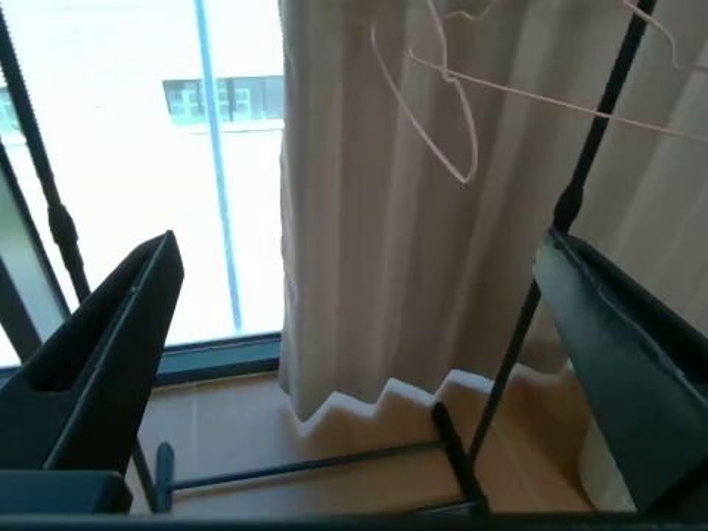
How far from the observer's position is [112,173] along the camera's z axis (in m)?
1.070

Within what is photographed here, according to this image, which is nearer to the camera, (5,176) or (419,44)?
(419,44)

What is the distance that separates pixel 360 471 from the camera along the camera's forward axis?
1270 mm

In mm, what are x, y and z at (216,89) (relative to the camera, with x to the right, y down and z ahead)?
(-291, -373, 1003)

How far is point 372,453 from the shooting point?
130.1cm

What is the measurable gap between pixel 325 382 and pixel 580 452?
68.4 cm

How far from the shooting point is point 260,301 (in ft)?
4.688

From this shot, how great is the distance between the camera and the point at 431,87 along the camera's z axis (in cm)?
87.5

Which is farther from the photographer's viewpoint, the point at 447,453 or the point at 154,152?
the point at 447,453

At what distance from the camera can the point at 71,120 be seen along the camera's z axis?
97.6 centimetres

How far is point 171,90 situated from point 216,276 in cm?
52.3

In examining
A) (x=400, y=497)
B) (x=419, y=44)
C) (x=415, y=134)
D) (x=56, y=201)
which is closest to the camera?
(x=56, y=201)

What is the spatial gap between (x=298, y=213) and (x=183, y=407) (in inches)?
30.33

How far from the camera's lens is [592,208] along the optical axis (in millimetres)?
1151

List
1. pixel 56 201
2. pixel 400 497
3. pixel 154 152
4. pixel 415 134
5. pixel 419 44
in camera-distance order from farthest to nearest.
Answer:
pixel 400 497
pixel 154 152
pixel 415 134
pixel 419 44
pixel 56 201

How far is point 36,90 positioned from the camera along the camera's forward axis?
92.4 centimetres

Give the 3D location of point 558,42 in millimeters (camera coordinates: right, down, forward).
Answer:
(354, -390, 858)

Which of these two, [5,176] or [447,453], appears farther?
[447,453]

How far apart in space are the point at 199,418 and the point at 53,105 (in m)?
0.877

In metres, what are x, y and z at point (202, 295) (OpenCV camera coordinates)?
(-0.432, 0.085, 1.360)

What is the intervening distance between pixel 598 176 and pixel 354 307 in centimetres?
61.6

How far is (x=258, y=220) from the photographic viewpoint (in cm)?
124.4

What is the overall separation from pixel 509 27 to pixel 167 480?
123.4 cm
